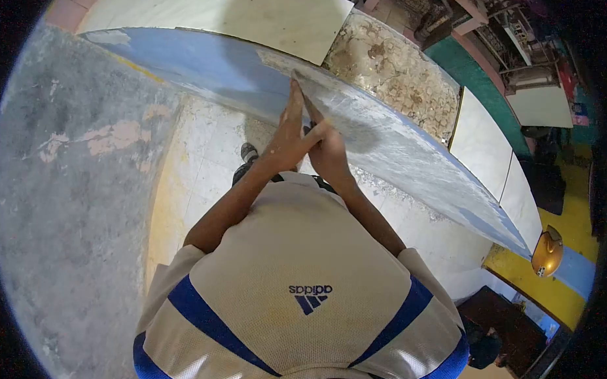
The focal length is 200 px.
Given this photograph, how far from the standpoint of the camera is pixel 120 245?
102.1 cm

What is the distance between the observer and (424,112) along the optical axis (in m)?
0.320

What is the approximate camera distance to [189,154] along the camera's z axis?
1425 millimetres

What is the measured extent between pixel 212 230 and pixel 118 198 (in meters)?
1.217

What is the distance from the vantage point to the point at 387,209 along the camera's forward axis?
1704 mm

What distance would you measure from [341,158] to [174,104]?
1435 mm

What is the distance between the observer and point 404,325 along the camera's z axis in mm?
149

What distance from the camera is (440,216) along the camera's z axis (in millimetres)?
1749

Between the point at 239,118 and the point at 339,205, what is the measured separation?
4.395 ft

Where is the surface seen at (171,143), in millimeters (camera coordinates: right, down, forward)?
(-1091, -387, 1375)

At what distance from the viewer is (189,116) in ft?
4.457

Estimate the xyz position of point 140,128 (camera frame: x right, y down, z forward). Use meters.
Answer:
(-1.023, -0.392, 0.921)

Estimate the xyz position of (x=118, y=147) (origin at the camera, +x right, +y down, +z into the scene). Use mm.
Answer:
(-1053, -244, 769)

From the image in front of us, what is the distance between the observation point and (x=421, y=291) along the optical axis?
0.202 metres

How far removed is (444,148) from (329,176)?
0.257 m

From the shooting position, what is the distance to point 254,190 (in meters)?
0.330

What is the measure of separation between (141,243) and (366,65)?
204.3 cm
